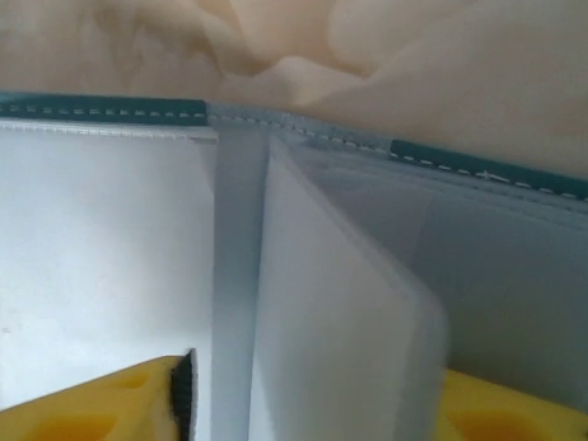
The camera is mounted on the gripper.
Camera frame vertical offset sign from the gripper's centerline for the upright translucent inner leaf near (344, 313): Up.
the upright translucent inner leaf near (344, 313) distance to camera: 6.7 centimeters.
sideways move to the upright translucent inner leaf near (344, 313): 0.8 centimeters right.
